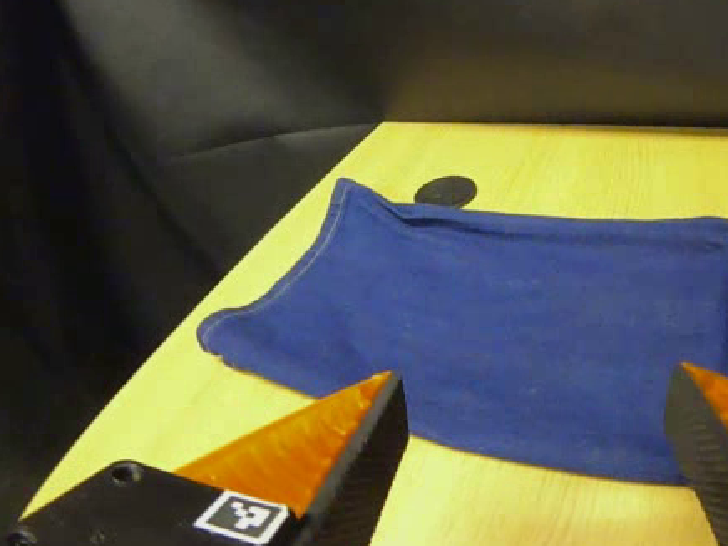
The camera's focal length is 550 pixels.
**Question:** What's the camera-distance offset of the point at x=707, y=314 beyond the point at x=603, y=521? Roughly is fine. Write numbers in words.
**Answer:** six centimetres

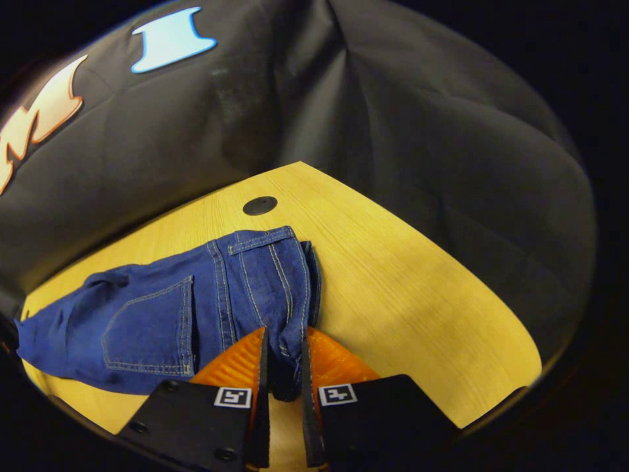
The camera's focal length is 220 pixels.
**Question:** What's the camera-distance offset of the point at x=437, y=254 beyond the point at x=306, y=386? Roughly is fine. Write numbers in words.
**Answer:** twelve centimetres

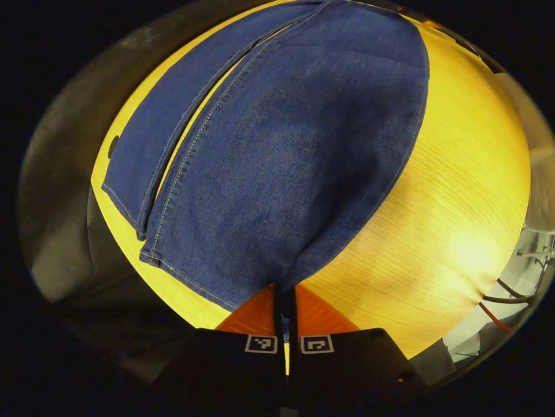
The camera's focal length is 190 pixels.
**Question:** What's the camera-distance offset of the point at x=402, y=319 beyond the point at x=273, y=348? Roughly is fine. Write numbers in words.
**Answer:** four centimetres

